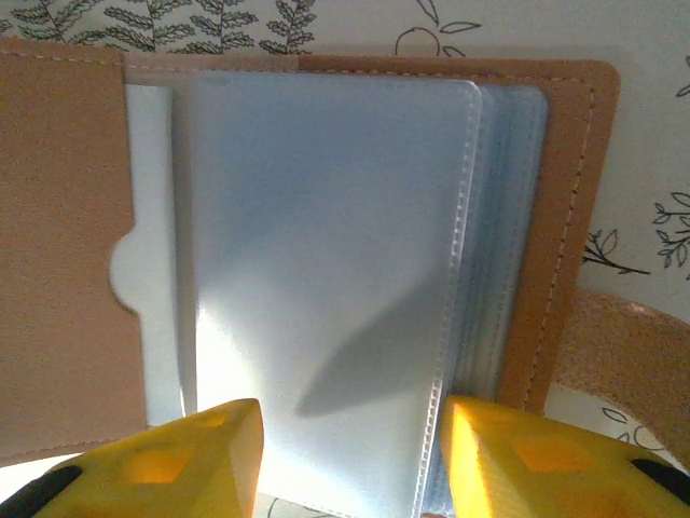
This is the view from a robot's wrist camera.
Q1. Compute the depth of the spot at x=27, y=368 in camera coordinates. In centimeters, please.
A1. About 10.5 centimeters

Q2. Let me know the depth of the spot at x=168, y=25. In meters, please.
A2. About 0.095 meters

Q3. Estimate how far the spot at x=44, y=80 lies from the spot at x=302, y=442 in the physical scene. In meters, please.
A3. About 0.104 meters

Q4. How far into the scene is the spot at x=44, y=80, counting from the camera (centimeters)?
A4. About 9.2 centimeters

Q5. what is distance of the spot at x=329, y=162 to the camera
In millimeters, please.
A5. About 85 millimeters

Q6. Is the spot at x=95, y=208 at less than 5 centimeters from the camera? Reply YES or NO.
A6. NO

